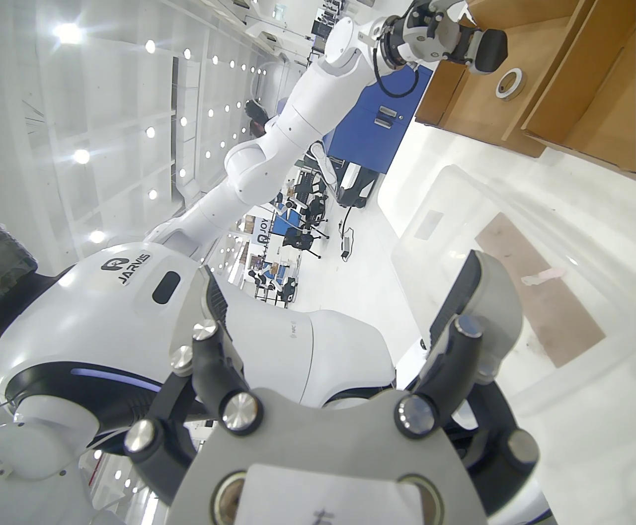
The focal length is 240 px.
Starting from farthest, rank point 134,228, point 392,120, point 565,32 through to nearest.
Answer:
point 134,228 → point 392,120 → point 565,32

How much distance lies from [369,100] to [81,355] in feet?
4.915

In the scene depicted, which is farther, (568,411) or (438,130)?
(438,130)

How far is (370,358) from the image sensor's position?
0.483m

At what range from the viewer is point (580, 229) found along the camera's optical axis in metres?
0.261

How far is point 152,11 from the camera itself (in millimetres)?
3036

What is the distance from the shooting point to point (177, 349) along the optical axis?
80mm

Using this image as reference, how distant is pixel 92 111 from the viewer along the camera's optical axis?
2764mm

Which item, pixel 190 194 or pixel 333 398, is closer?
pixel 333 398

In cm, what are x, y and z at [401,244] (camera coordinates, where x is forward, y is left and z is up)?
(45.7, -14.1, 1.4)

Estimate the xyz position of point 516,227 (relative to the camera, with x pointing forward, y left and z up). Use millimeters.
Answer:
(336, -268, 35)

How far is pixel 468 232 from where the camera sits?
415 mm

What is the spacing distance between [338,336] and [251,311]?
180mm

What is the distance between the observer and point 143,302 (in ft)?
1.048

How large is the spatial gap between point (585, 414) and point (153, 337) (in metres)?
0.502

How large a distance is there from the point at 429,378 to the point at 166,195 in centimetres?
579.4

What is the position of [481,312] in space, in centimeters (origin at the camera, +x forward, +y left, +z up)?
(7.8, -5.0, -2.0)

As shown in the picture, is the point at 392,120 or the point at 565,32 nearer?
the point at 565,32

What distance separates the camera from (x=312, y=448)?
0.175 feet

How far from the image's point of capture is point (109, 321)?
28.4 centimetres

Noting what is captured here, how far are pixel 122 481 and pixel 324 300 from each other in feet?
14.180

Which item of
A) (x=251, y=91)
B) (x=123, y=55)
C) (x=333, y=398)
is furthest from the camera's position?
(x=251, y=91)

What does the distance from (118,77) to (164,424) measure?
478.9 centimetres
